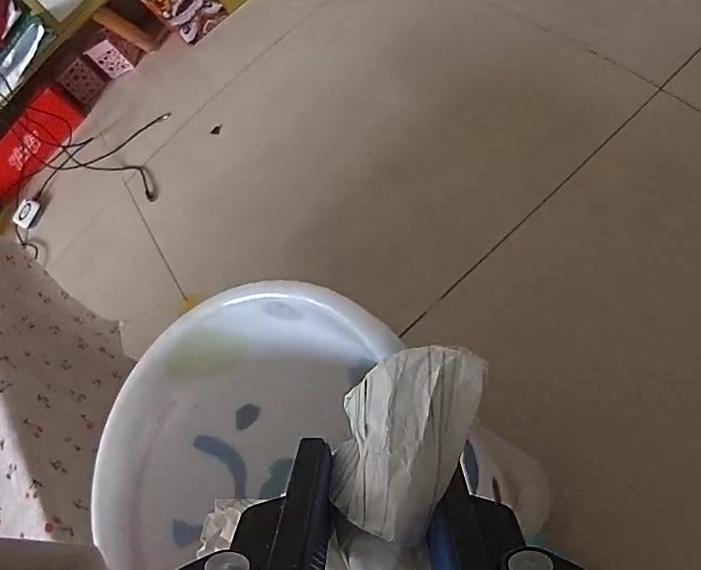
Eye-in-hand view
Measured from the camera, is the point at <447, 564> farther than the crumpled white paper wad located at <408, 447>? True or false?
False.

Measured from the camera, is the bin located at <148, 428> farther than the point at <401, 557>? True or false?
True.

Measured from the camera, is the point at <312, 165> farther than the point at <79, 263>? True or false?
False.

